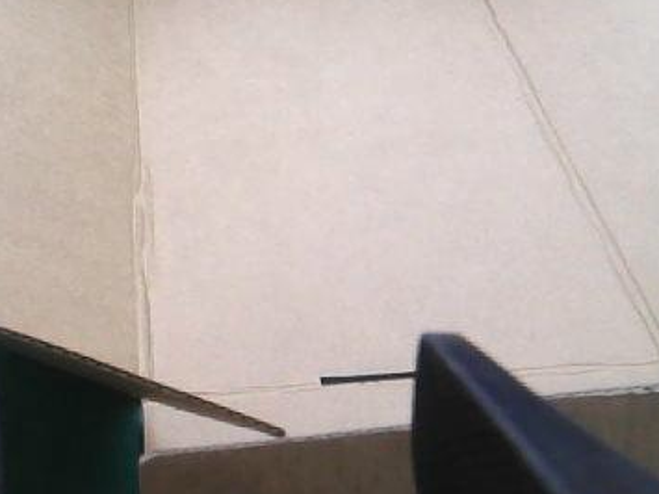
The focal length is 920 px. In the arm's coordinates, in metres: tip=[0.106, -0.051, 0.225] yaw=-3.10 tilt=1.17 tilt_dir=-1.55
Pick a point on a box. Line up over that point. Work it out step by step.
Box: pixel (247, 129)
Spot straight below the gripper: below the image
Offset right in the image ≈ 0.034 m
Offset up in the image ≈ 0.240 m
Image right, in the arm's axes = (cos(yaw), sin(yaw)) = (cos(-3.10), sin(-3.10)) = (-0.999, -0.042)
Image up, in the arm's axes = (-sin(yaw), cos(yaw)) = (0.042, -0.999)
Move = offset right × image right + offset up × image up = 0.034 × (-0.999, -0.042) + 0.240 × (0.042, -0.999) = (-0.024, -0.241) m
New position = tip + move = (0.106, -0.051) + (-0.024, -0.241) = (0.082, -0.292) m
Length of the move = √((-0.024)² + (-0.241)²) = 0.242 m
Lined up already (within 0.02 m)? 0.242 ≥ 0.02, so no
